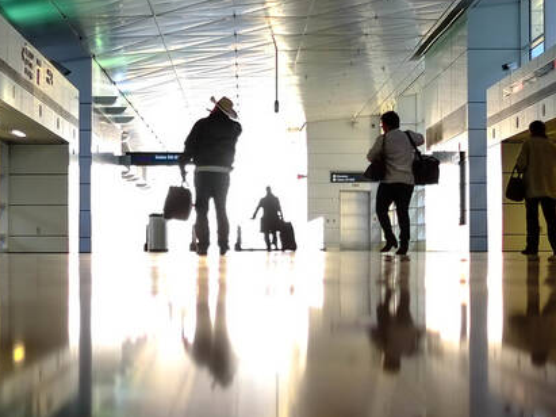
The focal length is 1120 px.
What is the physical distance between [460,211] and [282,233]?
5842 mm

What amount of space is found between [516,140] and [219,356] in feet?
91.6

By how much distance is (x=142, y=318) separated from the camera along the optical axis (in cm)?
260

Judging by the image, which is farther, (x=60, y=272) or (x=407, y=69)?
(x=407, y=69)

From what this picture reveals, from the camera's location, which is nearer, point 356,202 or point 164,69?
point 164,69

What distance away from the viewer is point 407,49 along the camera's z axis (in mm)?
34869

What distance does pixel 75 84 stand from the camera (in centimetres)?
3367

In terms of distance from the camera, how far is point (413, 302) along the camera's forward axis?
3.43 meters

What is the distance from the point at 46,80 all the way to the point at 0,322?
2643 centimetres

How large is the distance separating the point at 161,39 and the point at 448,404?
3085 cm

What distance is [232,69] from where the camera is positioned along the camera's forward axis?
37.5m

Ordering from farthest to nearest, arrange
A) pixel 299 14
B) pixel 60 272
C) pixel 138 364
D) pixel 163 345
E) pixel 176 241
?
pixel 176 241 > pixel 299 14 > pixel 60 272 > pixel 163 345 > pixel 138 364

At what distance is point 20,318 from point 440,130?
110 feet

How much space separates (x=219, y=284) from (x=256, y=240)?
168ft

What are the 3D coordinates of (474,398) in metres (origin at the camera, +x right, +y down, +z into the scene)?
(0.21, 0.20, 1.19)

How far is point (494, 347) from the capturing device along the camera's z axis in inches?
74.9

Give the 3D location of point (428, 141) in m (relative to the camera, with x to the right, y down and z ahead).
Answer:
(5.12, -2.28, 38.25)

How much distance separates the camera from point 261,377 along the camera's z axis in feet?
4.56

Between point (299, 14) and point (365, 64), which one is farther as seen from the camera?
point (365, 64)

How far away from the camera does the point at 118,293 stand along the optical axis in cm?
397

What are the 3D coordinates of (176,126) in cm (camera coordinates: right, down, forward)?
(-493, -398, 5467)

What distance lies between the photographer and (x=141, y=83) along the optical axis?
3903 cm

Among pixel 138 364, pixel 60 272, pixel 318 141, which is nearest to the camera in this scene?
pixel 138 364
